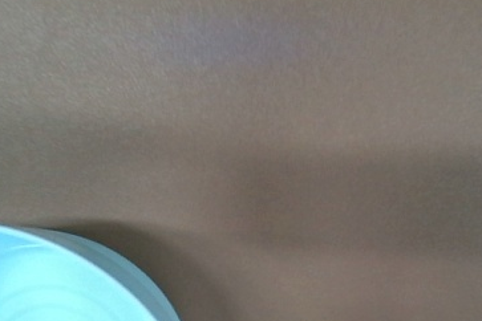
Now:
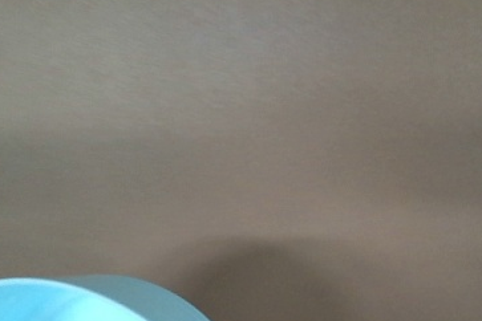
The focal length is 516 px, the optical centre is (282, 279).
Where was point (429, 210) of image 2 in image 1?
[264, 217]
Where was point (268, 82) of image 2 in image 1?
[57, 24]
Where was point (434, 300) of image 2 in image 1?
out of view
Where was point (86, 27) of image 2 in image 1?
out of view
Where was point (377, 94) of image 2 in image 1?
[202, 59]
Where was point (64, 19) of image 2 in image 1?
out of view
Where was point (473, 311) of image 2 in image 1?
out of view
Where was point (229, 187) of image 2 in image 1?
out of view
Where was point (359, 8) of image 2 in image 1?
out of view
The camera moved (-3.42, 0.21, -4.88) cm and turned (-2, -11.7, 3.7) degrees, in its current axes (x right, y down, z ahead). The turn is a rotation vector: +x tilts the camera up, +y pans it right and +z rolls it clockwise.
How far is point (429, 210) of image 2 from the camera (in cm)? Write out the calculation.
Match in image 1: (264, 217)
Lens distortion: small
Without the rotation = (264, 217) rotated by (2, 11.7, -3.7) degrees = (366, 196)
Parallax in x = 366 − 429 = -63 px
Pixels from centre = 366 − 282 = 84 px
Depth = (focal length × move right − pixels from centre × move ahead) ÷ parallax = (516 × (-3.42) − 84 × (-4.88)) ÷ (-63) = (-1764.72 − (-409.92)) ÷ (-63) = -1354.8 ÷ (-63) = 21.5 cm
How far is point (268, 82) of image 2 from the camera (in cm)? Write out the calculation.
Match in image 1: (57, 24)
Lens distortion: small
Without the rotation = (57, 24) rotated by (2, 11.7, -3.7) degrees = (156, 30)
Parallax in x = 156 − 268 = -112 px
Pixels from centre = 156 − 282 = -126 px
Depth = (focal length × move right − pixels from centre × move ahead) ÷ parallax = (516 × (-3.42) − (-126) × (-4.88)) ÷ (-112) = (-1764.72 − 614.88) ÷ (-112) = -2379.6 ÷ (-112) = 21.2 cm
